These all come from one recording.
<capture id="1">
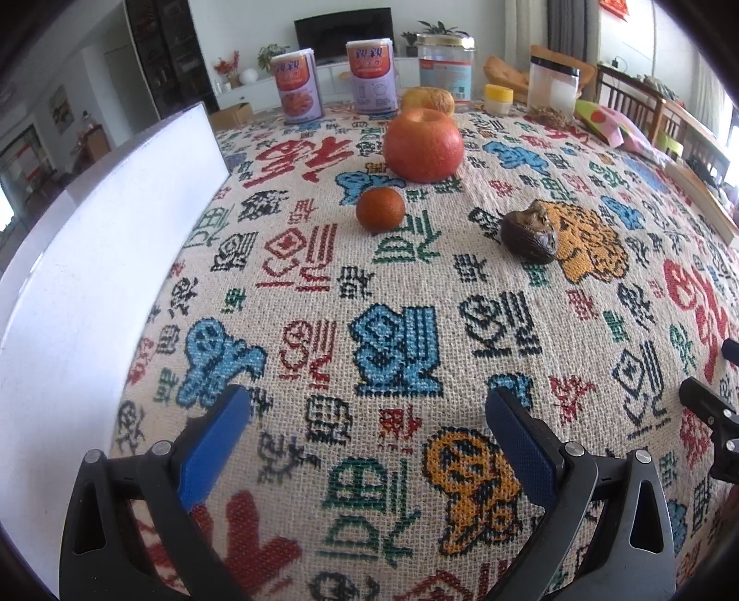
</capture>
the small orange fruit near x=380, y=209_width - 32 millimetres
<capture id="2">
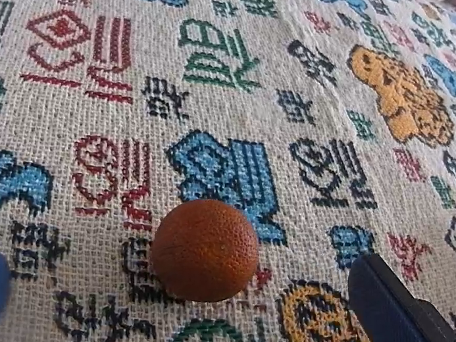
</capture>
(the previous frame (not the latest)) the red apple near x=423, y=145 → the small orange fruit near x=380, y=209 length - 72 millimetres
